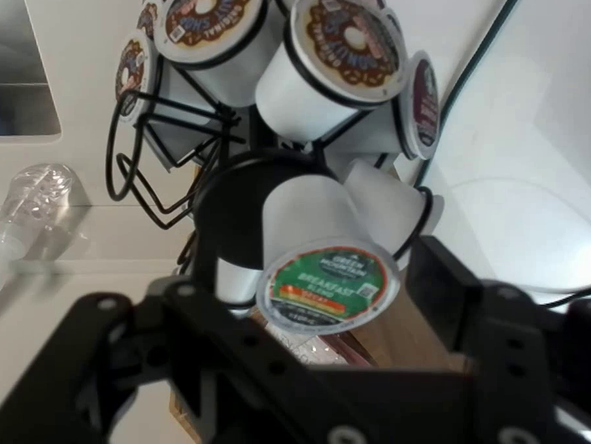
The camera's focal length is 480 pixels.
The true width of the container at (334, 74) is 44mm.
